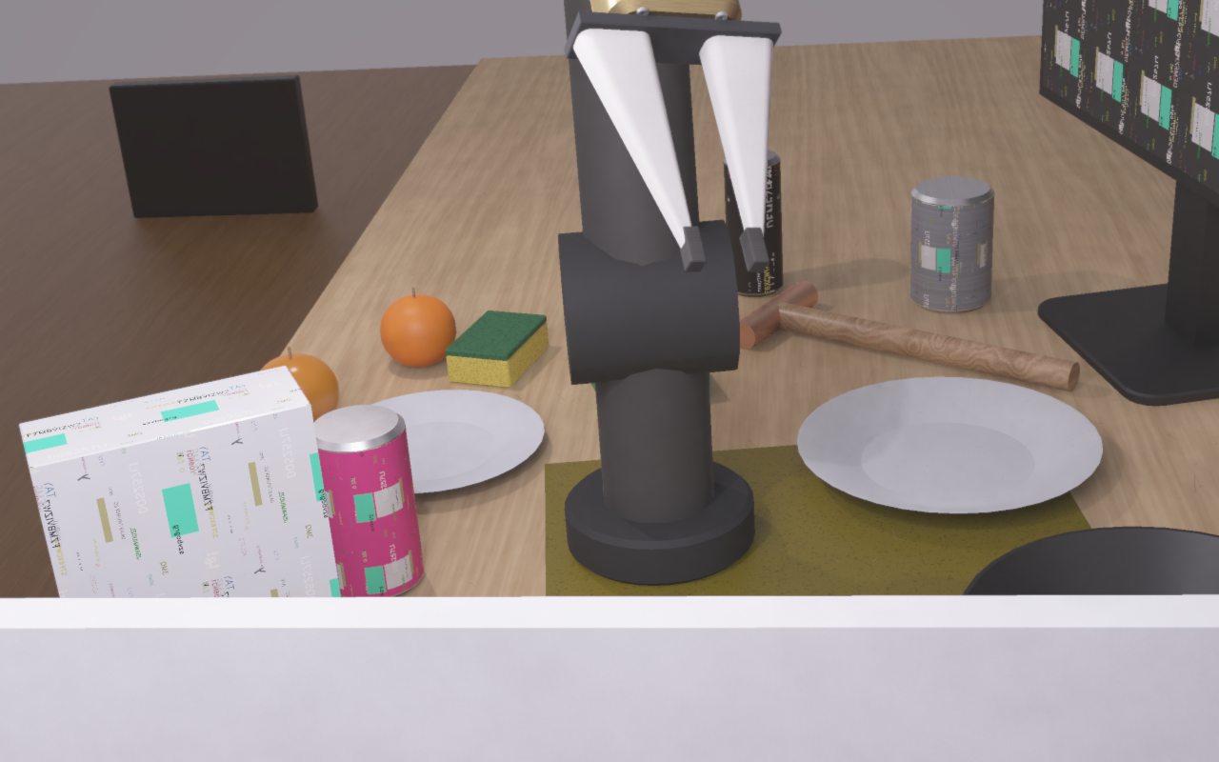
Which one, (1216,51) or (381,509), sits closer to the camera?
(381,509)

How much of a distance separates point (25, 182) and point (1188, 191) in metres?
4.013

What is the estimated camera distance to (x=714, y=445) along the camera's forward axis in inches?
51.68

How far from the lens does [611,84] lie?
64.9 centimetres

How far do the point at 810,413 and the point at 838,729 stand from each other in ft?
2.375

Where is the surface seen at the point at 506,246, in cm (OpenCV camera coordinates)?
(-11.0, -14.3, 176.4)

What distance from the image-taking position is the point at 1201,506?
117.8 centimetres

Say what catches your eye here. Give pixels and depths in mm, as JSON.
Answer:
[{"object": "hammer", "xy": [900, 340], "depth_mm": 1427}, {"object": "can", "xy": [369, 500], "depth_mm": 1097}]

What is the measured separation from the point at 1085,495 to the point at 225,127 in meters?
3.396

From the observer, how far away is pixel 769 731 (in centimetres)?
59.2

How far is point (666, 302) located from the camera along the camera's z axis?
1.059m

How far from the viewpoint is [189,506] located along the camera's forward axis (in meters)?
0.901

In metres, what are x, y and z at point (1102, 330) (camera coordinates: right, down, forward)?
(0.428, -0.044, 1.441)

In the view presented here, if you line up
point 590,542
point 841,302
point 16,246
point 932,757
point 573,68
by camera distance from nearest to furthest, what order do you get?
point 932,757, point 573,68, point 590,542, point 841,302, point 16,246

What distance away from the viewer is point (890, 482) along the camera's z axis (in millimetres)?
1229

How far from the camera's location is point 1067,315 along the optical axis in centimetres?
147.4

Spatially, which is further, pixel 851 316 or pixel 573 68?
pixel 851 316

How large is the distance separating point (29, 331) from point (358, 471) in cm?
283.9
